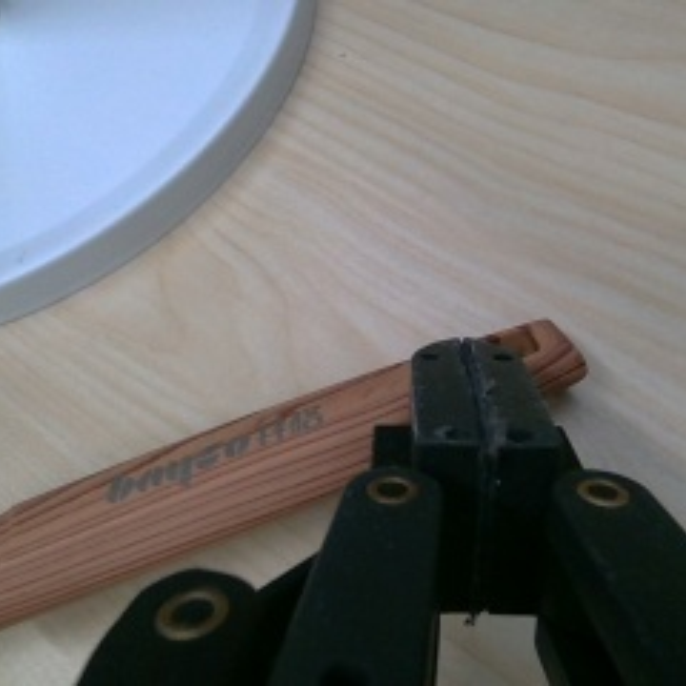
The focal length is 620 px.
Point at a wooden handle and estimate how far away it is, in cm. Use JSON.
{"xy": [112, 524], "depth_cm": 9.0}
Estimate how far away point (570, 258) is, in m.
0.139
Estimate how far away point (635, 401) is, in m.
0.123
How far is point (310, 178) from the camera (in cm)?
15.8
